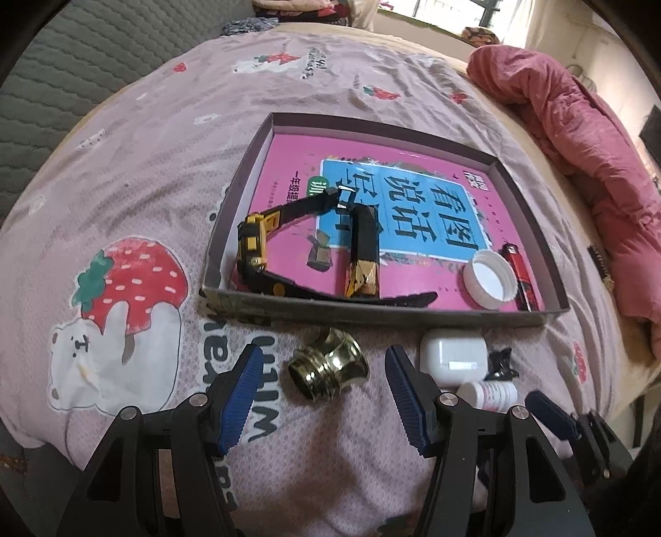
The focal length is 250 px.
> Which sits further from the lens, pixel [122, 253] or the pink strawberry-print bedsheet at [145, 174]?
the pink strawberry-print bedsheet at [145, 174]
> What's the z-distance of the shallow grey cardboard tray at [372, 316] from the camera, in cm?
14.6 centimeters
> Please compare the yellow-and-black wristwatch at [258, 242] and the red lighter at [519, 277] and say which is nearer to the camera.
the yellow-and-black wristwatch
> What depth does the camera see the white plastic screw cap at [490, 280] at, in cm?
18.1 centimeters
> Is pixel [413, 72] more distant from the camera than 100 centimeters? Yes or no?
no
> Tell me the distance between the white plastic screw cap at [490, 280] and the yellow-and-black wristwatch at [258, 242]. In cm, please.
18.1 centimeters
